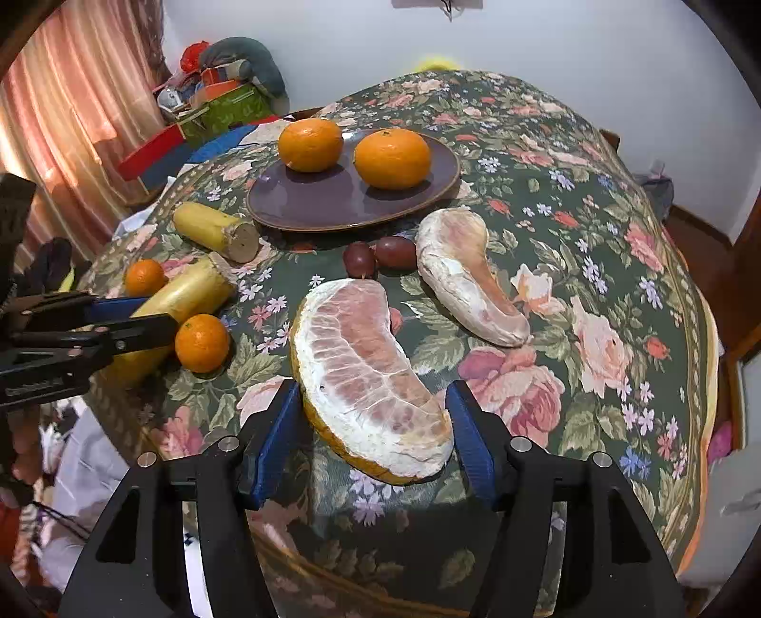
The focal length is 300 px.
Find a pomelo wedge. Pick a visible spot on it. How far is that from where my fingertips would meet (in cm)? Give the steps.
Where the fingertips would meet: pixel (374, 396), depth ≈ 12.9 cm
Pomelo wedge: pixel (371, 380), depth ≈ 11.3 cm
Forward = object depth − fingertip depth = 11.3 − 12.9 = -1.6 cm
Right of the fingertips ≈ -0.1 cm
Down from the fingertips ≈ -1.1 cm
Straight-line distance = √(forward² + right² + down²) = √((-1.6)² + (-0.1)² + (-1.1)²) = 1.9 cm
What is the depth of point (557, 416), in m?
0.112
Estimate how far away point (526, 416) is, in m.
0.113
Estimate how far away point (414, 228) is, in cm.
19.5
